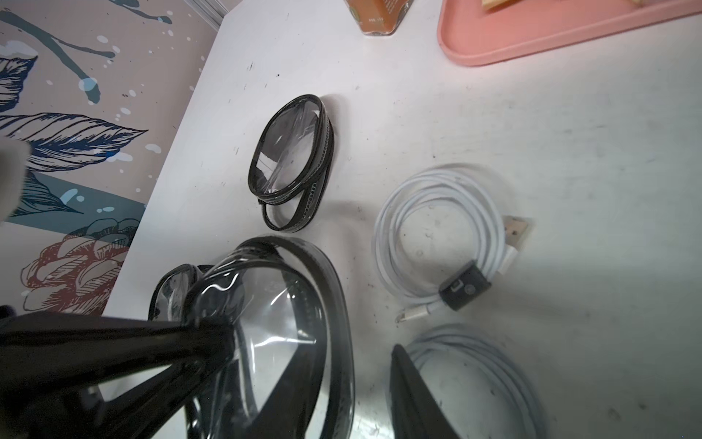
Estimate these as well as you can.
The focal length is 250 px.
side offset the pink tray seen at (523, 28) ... right: 11 centimeters
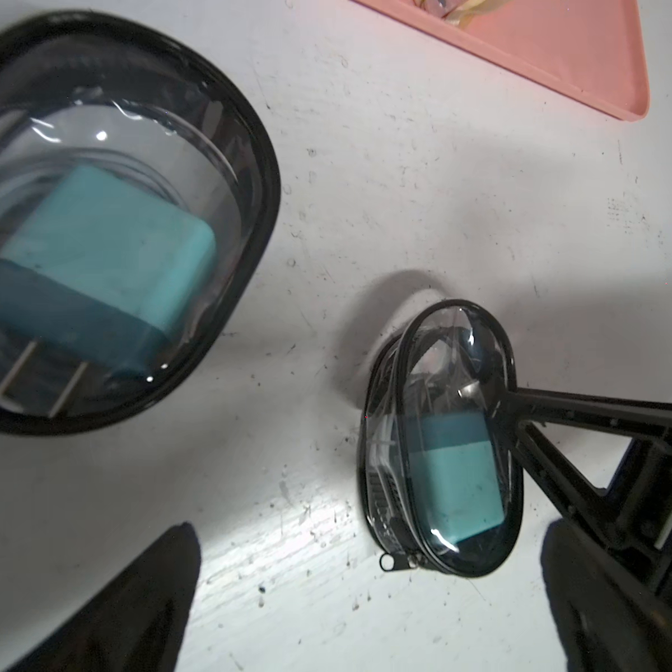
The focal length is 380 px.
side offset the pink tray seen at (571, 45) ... right: 16 centimeters
